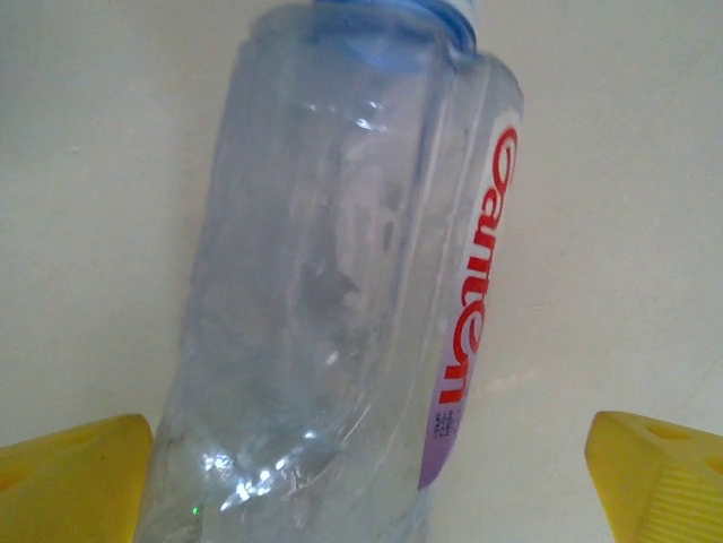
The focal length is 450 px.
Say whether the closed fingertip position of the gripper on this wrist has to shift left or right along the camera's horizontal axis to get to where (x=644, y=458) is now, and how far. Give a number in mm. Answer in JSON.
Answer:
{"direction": "right", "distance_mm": 47}

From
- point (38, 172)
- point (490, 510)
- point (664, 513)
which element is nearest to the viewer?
point (664, 513)

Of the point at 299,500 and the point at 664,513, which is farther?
the point at 299,500

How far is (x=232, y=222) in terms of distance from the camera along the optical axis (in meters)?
0.11

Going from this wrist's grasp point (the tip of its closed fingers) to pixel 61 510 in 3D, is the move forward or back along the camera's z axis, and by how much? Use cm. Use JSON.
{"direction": "back", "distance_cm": 2.6}

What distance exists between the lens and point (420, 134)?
0.365 feet

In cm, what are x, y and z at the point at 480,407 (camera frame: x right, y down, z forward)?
(3.5, 4.0, 13.0)

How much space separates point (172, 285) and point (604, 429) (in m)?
0.10

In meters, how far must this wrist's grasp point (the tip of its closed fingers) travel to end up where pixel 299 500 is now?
0.03

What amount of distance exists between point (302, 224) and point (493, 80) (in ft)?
0.21

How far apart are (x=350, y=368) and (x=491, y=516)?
0.07 m

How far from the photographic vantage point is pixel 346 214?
0.11 meters

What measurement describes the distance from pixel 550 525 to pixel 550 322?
0.06 m

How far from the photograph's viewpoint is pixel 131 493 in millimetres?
86

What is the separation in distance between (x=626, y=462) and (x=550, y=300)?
60 millimetres

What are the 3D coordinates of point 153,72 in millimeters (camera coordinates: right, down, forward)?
(-49, -47, 104)

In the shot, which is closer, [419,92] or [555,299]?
[419,92]

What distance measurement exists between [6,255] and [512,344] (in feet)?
0.43

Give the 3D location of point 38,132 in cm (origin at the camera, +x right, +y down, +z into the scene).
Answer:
(-7.3, -3.1, 9.9)

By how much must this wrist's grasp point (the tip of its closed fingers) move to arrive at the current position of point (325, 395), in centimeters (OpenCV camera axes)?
(-1.0, -0.4, 1.6)

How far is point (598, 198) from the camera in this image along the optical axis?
0.14 m

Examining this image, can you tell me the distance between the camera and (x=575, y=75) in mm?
130

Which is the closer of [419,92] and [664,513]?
[664,513]

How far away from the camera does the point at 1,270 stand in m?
0.10

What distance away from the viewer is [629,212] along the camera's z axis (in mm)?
138

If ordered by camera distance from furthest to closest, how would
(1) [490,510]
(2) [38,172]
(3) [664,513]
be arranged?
1. (1) [490,510]
2. (2) [38,172]
3. (3) [664,513]

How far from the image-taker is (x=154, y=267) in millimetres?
107
